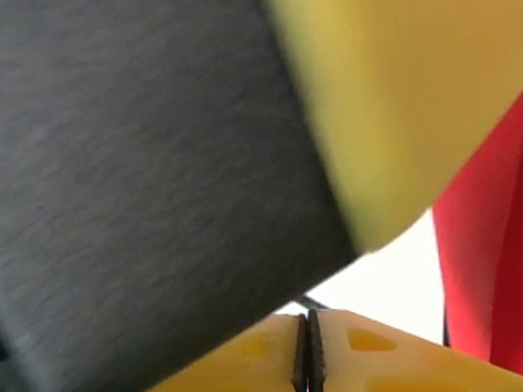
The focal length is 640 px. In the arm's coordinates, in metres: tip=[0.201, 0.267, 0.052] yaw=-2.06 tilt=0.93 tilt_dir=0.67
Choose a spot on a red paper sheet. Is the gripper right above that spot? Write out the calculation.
Red paper sheet: at (520, 213)
Spot straight below the gripper: (486, 268)
Offset right in the image ≈ 0.007 m
Offset up in the image ≈ 0.012 m
Image right, in the arm's axes = (cos(yaw), sin(yaw)) = (cos(-2.06), sin(-2.06)) = (-0.470, -0.883)
Image up, in the arm's axes = (-sin(yaw), cos(yaw)) = (0.883, -0.470)
Move = offset right × image right + offset up × image up = 0.007 × (-0.470, -0.883) + 0.012 × (0.883, -0.470) = (0.007, -0.012) m
Goal = tip + move = (0.201, 0.267) + (0.007, -0.012) = (0.208, 0.255) m
Length of the move = √(0.007² + (-0.012)²) = 0.014 m
Lined up (within 0.02 m)? 0.014 < 0.02, so yes
